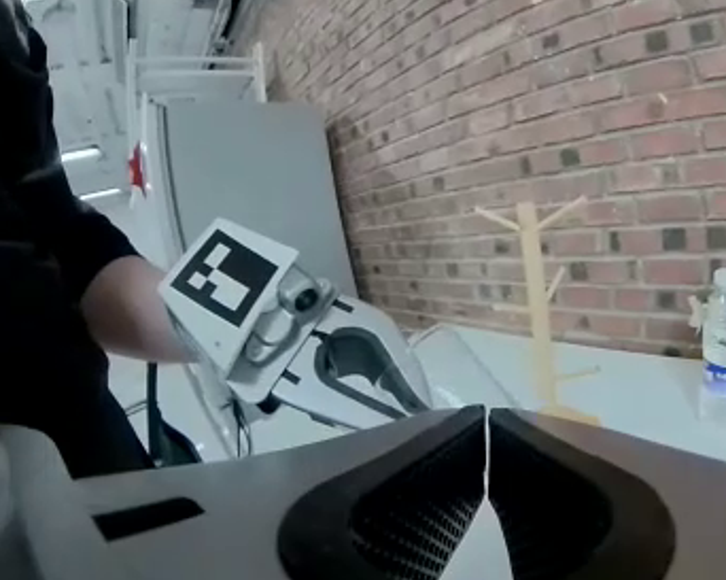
The surface at <234, 377> — depth (centimetres)? Answer in a sentence.

It's roughly 22.1 cm from the lens.

Looking at this photo, what's the depth of the mug tree near <536, 287> (centimetres)? Tell me briefly.

31.9 cm, roughly.

Camera-wise, the surface at <431, 100> or the surface at <661, 28>, which is closer? Tell me briefly.

The surface at <661, 28>, it seems.

Which sits further from the lens, the surface at <232, 77> or the surface at <272, 245>? Answer in a sentence.

The surface at <232, 77> is further away.

Is the surface at <368, 124> in front of the surface at <281, 256>, as seen from the camera? Reply YES or NO.

NO.

In the actual world, the surface at <234, 377> is how far from the mug tree near <536, 287> (centimetres)? Answer in a sentence.

It comes to 29.5 cm.

